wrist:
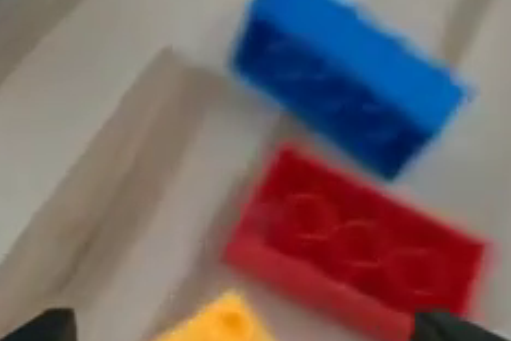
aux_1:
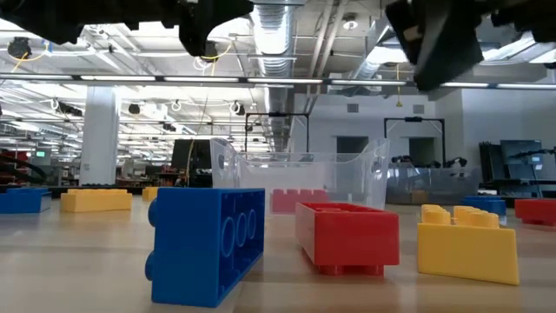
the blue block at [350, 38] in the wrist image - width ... 3.5 centimeters.
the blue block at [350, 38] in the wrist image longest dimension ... 6.1 centimeters.
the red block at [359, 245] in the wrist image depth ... 18.2 centimeters.
